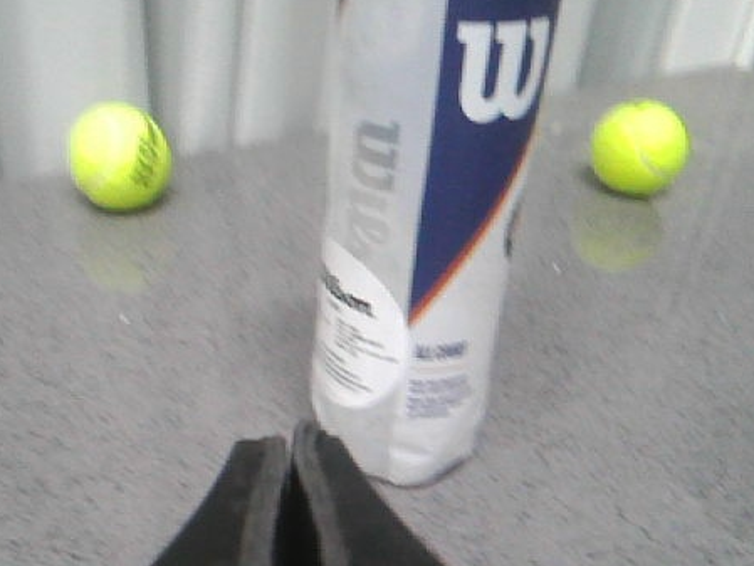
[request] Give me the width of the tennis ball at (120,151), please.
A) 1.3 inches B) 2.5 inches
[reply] B) 2.5 inches
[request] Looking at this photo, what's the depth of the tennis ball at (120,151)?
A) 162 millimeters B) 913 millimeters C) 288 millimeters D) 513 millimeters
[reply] D) 513 millimeters
